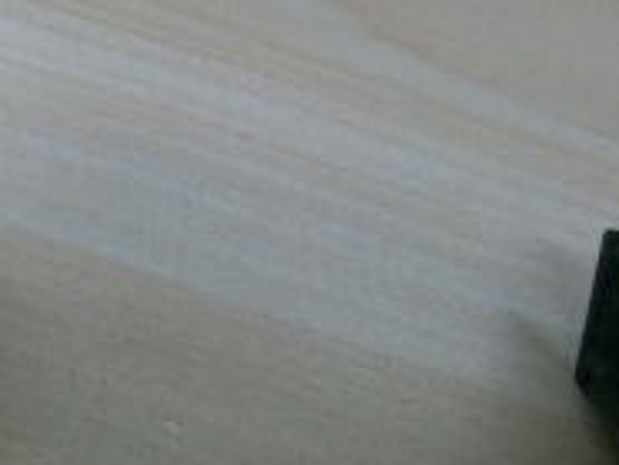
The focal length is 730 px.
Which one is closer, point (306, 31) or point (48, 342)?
point (48, 342)

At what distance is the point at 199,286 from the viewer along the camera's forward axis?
0.338ft

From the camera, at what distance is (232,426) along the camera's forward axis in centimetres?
9.6

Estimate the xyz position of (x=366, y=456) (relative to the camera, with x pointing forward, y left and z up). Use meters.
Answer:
(0.098, -0.007, -0.029)

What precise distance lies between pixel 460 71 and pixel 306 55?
0.083ft

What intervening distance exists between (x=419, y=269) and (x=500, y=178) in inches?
0.81

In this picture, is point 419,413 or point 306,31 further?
point 306,31

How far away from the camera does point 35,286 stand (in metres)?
0.099

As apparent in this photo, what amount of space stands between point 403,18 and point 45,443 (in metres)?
0.090

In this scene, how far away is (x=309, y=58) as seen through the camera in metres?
0.122

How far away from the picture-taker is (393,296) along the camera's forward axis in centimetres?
10.8

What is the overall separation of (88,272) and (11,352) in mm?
15

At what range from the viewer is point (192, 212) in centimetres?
10.8

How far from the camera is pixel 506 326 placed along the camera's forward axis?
109mm

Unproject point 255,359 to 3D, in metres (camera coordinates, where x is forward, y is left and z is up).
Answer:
(0.100, 0.008, -0.017)

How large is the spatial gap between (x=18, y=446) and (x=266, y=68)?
0.229ft

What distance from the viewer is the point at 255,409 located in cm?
9.7

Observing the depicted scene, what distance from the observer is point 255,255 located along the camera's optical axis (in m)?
0.106

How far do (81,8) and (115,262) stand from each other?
48 millimetres

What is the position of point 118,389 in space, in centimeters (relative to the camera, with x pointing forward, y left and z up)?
(9.5, 2.5, -2.1)

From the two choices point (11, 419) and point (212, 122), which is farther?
point (212, 122)
